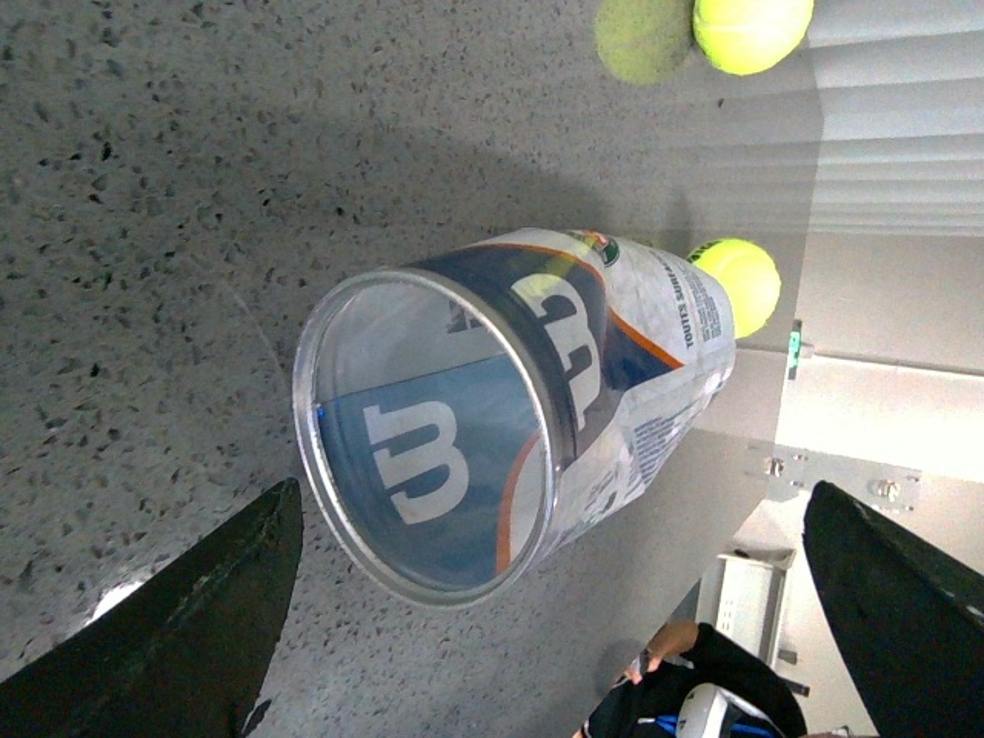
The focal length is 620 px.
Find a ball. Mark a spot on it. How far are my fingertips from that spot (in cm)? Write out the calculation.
Where the fingertips would meet: at (545, 507), depth ≈ 10.2 cm
Ball: at (735, 262), depth ≈ 38.9 cm
Ahead = object depth − fingertip depth = 38.9 − 10.2 = 28.7 cm
Right of the fingertips ≈ 14.7 cm
Down from the fingertips ≈ -9.5 cm
Distance = √(ahead² + right² + down²) = √(28.7² + 14.7² + (-9.5)²) = 33.6 cm
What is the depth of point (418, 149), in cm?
18.0
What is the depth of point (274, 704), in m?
0.16
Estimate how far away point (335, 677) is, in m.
0.18
